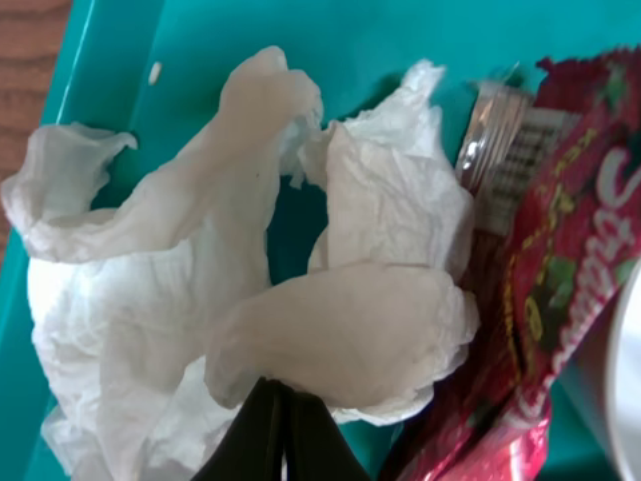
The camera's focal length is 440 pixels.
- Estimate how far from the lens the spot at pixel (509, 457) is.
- 4.1 in
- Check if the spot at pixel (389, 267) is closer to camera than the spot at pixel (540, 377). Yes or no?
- No
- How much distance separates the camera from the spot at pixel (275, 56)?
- 4.3 in
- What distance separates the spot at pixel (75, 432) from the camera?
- 4.7 in
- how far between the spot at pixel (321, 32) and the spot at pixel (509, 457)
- 4.5 in
